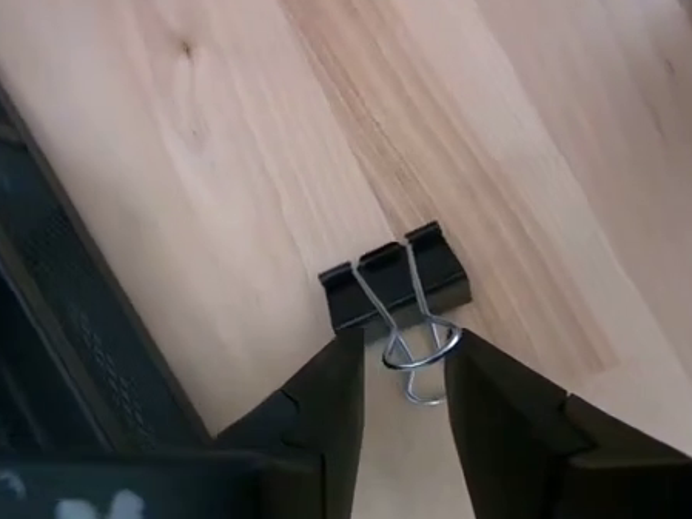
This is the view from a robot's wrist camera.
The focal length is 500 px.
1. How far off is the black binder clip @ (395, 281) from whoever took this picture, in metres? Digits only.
0.119
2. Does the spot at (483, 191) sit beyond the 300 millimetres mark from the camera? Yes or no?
No
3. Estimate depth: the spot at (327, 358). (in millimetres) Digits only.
87
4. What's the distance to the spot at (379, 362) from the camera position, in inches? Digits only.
4.8
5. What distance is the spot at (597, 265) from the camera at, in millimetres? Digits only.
120
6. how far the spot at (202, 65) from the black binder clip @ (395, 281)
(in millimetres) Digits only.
83
